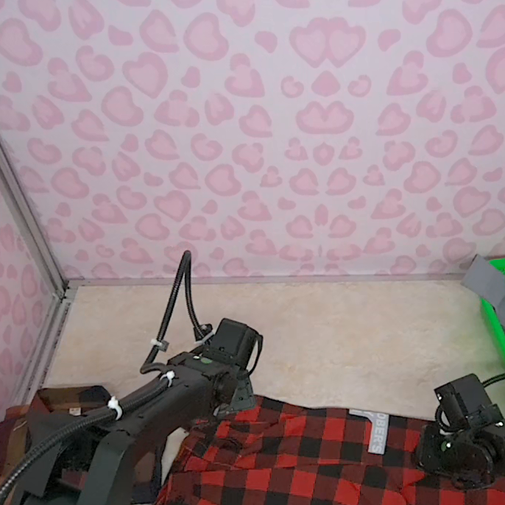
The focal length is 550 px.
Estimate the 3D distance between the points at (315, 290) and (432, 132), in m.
0.404
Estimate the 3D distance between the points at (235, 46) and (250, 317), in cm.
51.5
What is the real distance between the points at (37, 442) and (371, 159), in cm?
78.4
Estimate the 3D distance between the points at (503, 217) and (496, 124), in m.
0.223
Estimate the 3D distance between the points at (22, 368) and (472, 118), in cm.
100.1
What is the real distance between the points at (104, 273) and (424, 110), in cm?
75.9
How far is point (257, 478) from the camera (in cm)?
91.4
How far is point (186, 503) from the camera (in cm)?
88.4
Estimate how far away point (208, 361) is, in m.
0.706
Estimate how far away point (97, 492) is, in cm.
48.4
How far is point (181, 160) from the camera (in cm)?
104.1
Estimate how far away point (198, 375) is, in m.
0.666
